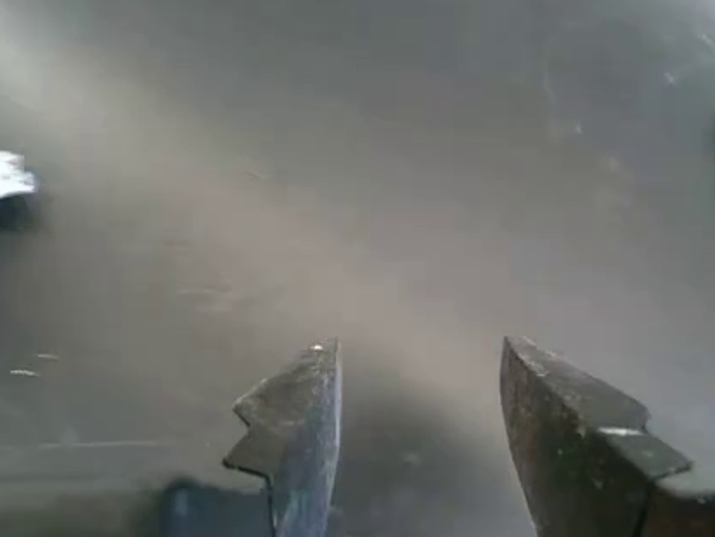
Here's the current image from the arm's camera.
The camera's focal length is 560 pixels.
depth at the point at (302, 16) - 23 cm
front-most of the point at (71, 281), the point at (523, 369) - The point at (523, 369)
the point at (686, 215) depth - 20 cm
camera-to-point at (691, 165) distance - 21 cm
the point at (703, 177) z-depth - 21 cm
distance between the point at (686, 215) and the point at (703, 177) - 2 cm
